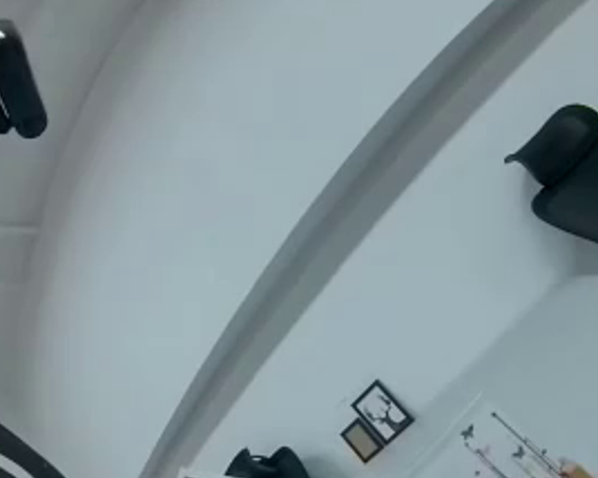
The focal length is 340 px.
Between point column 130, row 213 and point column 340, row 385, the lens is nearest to point column 340, row 385.
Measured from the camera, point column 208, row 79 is 1360 millimetres away.
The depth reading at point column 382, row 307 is 1075 millimetres.
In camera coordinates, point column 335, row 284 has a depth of 1165 millimetres.
